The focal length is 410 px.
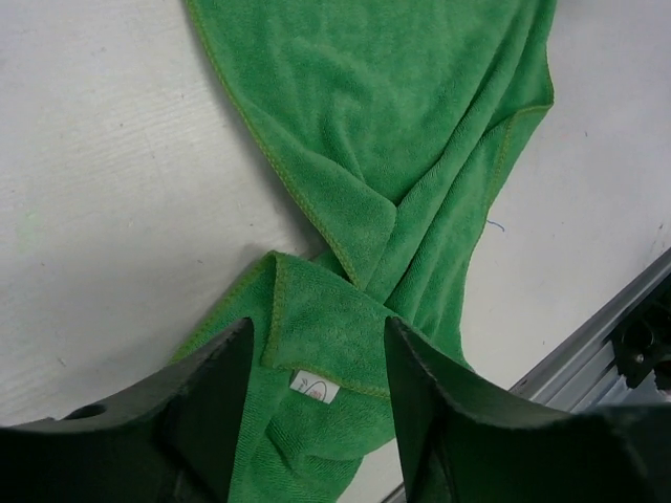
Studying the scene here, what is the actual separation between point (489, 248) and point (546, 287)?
82mm

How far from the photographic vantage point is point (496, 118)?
286mm

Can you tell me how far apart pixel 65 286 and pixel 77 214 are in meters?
0.032

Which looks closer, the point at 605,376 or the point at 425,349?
the point at 425,349

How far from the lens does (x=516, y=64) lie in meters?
0.285

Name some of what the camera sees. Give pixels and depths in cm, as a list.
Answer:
- green towel [398, 126]: 25.0 cm
- rail [596, 337]: 39.0 cm
- white label [312, 389]: 23.6 cm

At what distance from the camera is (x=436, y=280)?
0.260 metres

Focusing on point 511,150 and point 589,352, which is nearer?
point 511,150

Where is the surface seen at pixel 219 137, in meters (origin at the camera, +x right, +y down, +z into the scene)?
(-0.061, -0.058, 0.202)

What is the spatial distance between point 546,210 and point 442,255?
13.5 centimetres

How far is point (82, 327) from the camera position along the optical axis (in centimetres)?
18.0

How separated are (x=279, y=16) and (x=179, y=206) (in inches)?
4.28

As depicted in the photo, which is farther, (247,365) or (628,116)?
(628,116)

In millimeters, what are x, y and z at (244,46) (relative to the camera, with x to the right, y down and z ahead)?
(-48, -102, 198)

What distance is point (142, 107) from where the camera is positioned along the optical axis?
0.184 m

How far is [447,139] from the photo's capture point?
25.9 centimetres

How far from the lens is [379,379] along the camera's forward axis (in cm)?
23.7

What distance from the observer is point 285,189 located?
8.74 inches
